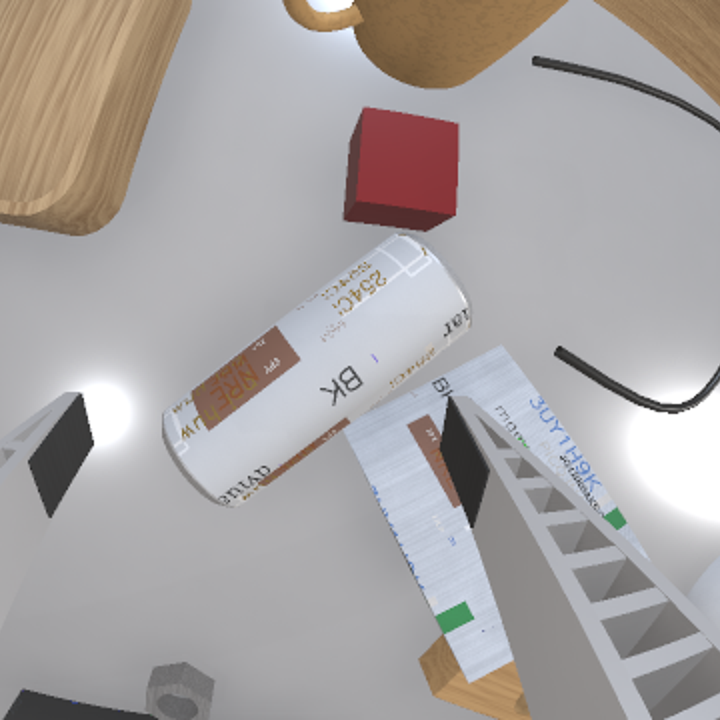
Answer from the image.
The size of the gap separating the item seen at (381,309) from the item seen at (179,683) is 126 mm.
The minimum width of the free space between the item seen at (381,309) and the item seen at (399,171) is 8 mm.
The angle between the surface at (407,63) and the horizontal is 83°.
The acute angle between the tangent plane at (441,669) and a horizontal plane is 90°.
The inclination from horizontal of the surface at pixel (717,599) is 82°.
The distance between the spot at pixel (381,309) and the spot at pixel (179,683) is 230 mm.
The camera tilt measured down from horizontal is 79°.
